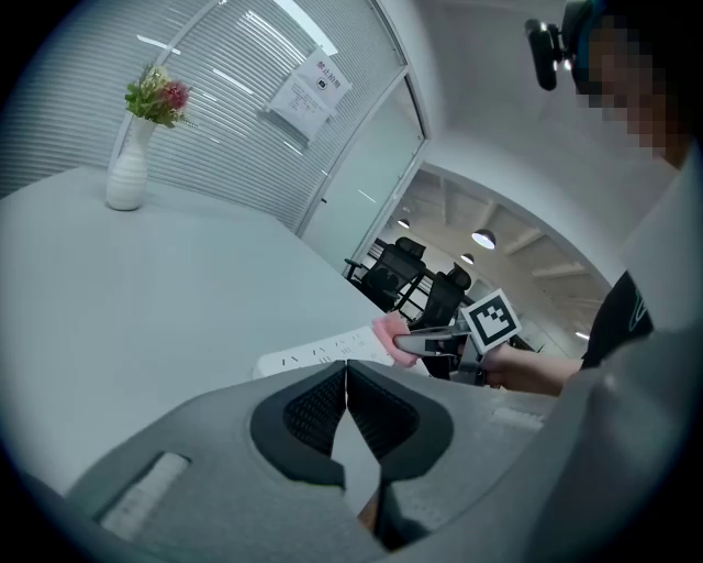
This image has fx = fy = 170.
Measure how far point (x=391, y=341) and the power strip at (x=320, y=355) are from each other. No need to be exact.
Taking depth into account, point (x=391, y=341) and the power strip at (x=320, y=355) are 15 centimeters apart.
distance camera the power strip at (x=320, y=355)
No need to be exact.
Looking through the camera, the power strip at (x=320, y=355) is about 18 centimeters away.
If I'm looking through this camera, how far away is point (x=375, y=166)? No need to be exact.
The estimated depth of point (x=375, y=166) from the camera is 147 centimeters.
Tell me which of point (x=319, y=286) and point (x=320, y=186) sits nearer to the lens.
Between point (x=319, y=286) and point (x=320, y=186), the one that comes first in depth is point (x=319, y=286).
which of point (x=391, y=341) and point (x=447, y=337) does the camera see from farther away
Depth comparison of point (x=391, y=341) and point (x=447, y=337): the farther is point (x=391, y=341).
